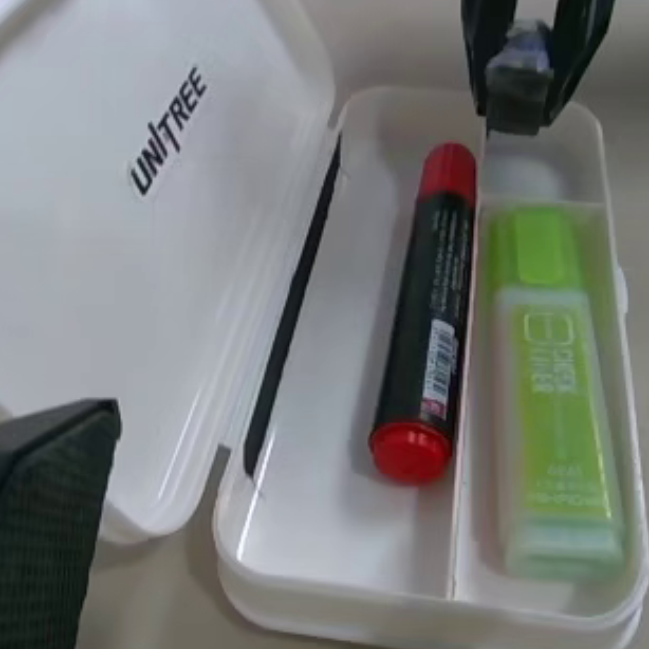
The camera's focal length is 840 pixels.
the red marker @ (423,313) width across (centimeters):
1.8
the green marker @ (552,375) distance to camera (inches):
7.9
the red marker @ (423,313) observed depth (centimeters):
20.6
